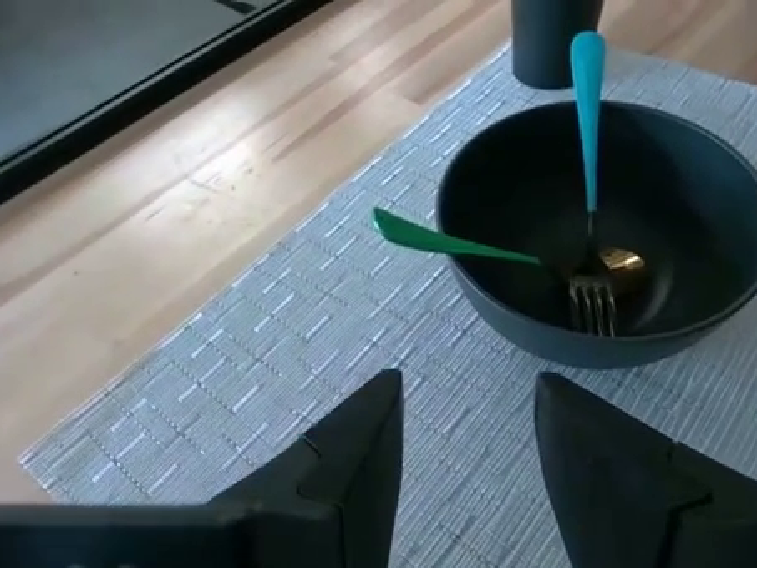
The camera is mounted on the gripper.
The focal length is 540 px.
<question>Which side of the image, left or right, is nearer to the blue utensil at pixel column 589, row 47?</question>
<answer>right</answer>
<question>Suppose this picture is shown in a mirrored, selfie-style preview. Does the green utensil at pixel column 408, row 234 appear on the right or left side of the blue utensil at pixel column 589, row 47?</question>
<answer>right</answer>
